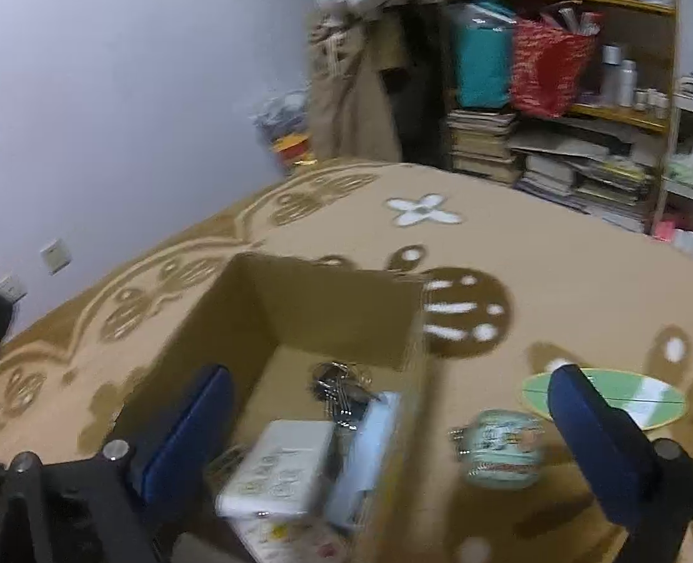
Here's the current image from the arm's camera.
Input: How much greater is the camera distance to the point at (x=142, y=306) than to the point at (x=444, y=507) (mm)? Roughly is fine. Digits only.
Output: 219
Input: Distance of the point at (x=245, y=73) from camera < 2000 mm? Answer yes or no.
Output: yes
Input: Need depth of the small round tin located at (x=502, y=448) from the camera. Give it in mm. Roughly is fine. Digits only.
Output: 215
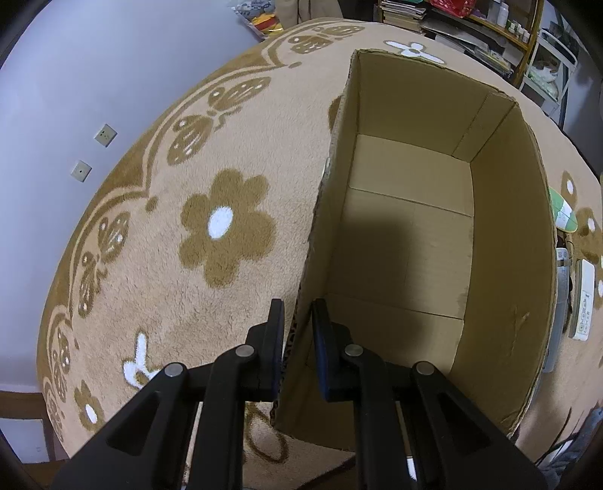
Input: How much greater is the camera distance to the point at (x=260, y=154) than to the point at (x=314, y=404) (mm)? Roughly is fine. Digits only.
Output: 75
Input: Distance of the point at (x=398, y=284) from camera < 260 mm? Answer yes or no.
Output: yes
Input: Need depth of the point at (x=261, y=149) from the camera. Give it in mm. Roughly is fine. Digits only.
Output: 242
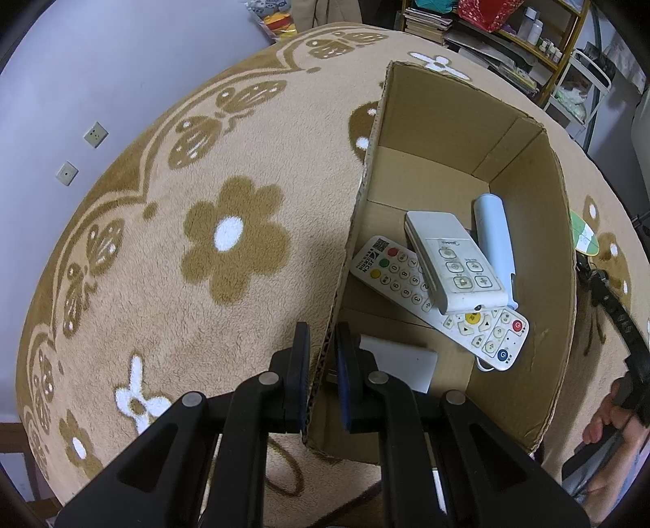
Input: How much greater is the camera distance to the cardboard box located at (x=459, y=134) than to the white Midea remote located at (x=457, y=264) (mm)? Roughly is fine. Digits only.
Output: 27
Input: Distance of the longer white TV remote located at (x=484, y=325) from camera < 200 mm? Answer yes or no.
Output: yes
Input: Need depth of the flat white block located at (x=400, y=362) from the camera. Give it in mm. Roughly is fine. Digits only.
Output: 162
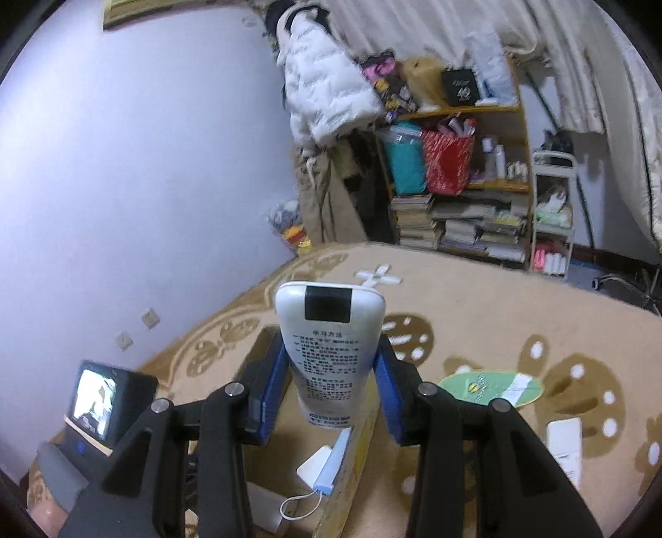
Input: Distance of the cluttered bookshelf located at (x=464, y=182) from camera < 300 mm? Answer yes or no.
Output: no
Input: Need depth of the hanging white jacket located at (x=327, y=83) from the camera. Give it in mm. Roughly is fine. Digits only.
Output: 735
